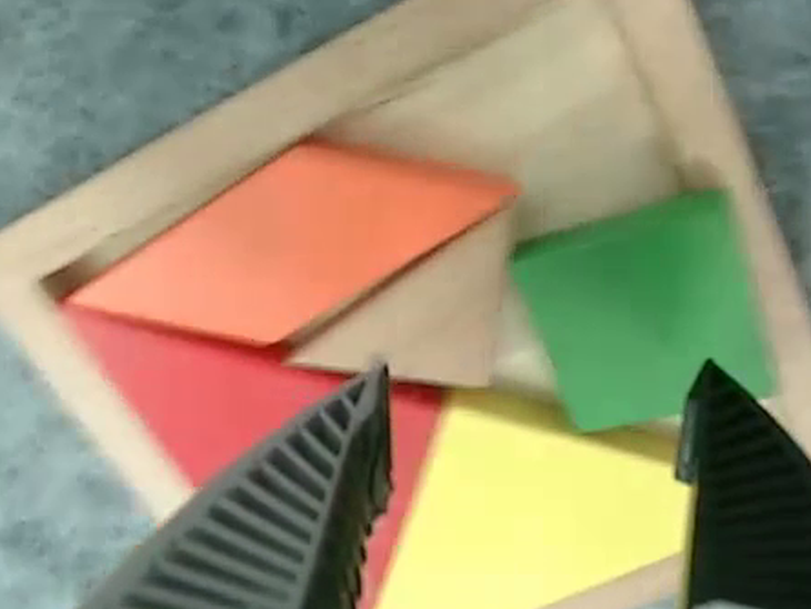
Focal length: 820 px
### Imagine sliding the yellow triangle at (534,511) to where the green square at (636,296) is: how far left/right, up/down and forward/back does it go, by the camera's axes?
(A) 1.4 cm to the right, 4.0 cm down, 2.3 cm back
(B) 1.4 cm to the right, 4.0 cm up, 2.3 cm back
(B)

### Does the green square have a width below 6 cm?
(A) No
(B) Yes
(B)

